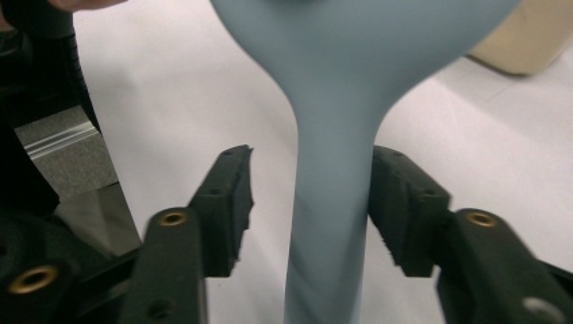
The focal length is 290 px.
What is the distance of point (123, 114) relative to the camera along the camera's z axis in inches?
9.49

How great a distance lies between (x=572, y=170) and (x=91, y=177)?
123.2 centimetres

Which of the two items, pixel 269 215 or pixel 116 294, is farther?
pixel 269 215

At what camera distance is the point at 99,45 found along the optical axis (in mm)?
303

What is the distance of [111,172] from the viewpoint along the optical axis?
1060mm

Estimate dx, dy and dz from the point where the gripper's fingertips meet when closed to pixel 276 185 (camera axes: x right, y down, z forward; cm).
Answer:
(-1.5, 0.9, 8.3)

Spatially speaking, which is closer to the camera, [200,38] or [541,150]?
[541,150]

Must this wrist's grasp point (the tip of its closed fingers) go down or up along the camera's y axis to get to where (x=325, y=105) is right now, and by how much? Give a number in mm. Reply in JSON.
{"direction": "up", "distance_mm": 22}

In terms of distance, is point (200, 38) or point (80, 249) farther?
point (200, 38)

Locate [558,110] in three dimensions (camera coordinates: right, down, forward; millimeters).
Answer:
(213, -40, 228)

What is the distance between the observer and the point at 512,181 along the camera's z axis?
191 mm

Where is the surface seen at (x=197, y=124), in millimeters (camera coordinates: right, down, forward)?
(-69, -29, 230)

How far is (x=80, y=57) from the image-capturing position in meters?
0.291

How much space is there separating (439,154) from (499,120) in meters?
0.063

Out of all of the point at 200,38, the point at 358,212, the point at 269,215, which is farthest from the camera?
the point at 200,38

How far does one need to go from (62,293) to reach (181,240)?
0.074 ft

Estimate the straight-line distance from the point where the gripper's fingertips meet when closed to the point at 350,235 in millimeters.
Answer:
31

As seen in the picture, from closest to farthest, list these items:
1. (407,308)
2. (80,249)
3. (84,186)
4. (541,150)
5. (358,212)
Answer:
1. (358,212)
2. (407,308)
3. (541,150)
4. (80,249)
5. (84,186)

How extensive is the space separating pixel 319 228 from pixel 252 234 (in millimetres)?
96

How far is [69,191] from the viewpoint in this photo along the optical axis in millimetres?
1009

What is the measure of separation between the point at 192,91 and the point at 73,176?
41.32 inches

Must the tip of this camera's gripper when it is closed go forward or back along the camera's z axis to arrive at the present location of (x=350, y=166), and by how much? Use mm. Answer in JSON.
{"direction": "back", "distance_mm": 28}

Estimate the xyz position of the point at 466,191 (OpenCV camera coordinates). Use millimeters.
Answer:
(117, 19, 188)

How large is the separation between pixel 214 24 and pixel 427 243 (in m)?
0.320

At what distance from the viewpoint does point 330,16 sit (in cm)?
7.1

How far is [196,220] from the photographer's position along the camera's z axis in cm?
7.1

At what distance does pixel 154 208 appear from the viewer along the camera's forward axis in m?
0.189
